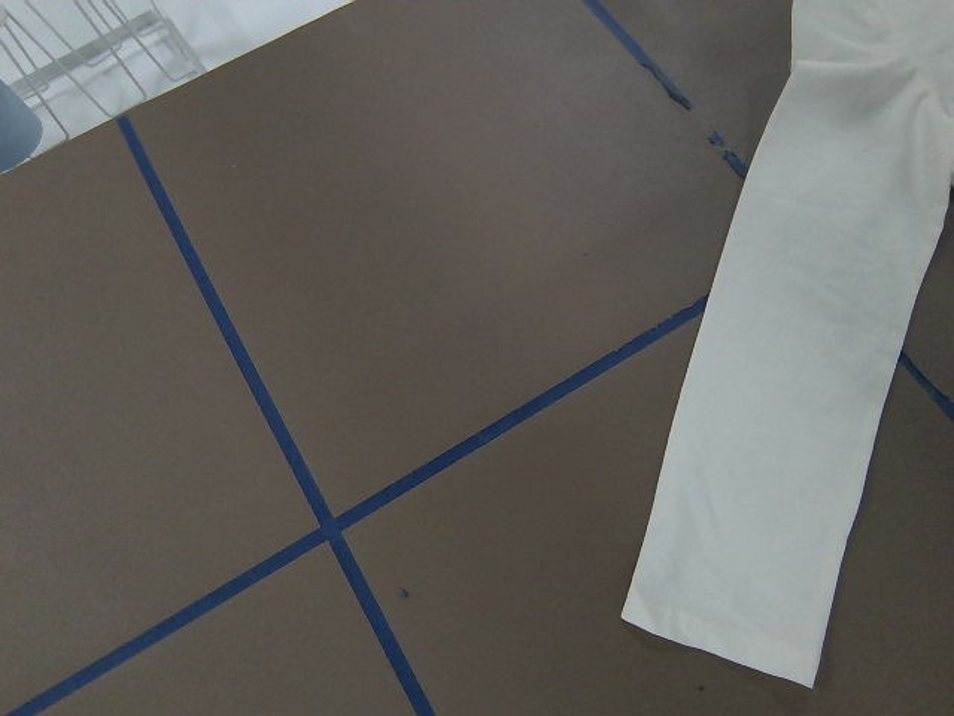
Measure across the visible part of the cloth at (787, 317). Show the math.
Real size ≈ 13.3 cm
Endpoints: (711, 296), (899, 349)
Apparent size = √((899 - 711)² + (349 - 296)²) = 195 px
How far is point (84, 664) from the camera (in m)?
0.446
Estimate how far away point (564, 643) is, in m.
0.436
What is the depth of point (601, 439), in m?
0.477
